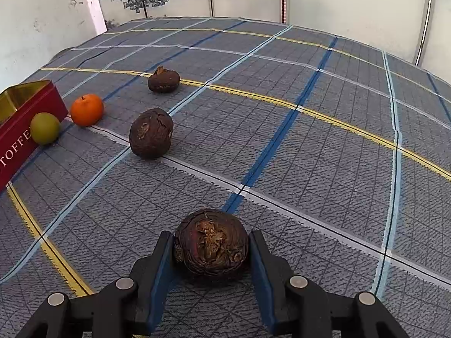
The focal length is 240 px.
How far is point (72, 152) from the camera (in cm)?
19.8
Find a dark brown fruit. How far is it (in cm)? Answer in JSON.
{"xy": [210, 243], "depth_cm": 10.4}
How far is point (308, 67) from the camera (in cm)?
26.7
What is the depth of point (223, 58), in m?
0.299
